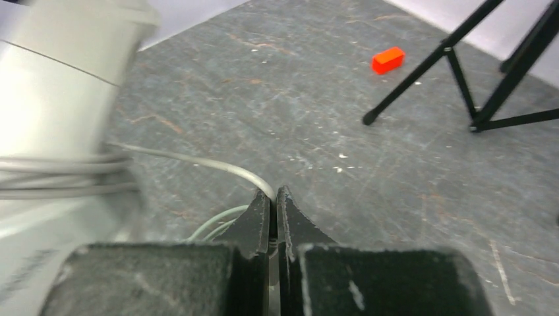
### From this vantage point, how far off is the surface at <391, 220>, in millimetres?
367 millimetres

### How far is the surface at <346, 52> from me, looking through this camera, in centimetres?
55.8 centimetres

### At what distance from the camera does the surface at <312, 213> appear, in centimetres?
38.5 centimetres

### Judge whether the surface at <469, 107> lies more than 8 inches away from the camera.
yes

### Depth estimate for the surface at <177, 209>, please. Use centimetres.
41.3 centimetres

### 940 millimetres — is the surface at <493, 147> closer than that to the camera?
yes

